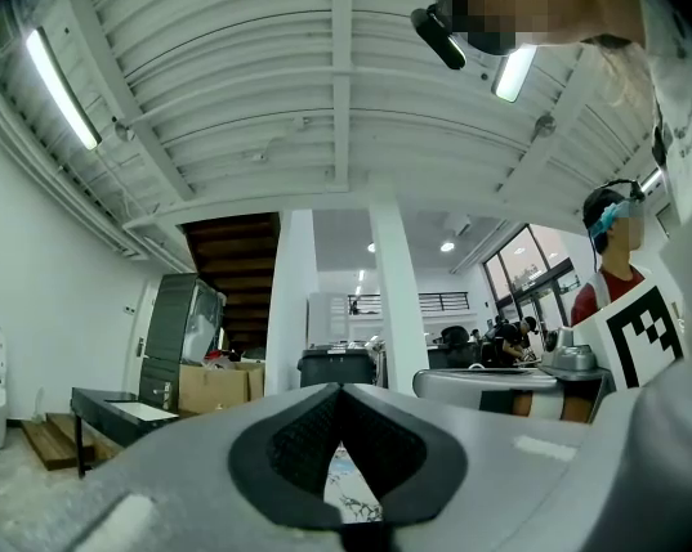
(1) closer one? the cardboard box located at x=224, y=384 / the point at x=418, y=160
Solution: The cardboard box located at x=224, y=384
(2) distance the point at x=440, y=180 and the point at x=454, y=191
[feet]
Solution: Roughly 0.6 ft
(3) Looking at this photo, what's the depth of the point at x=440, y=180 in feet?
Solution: Roughly 6.0 ft
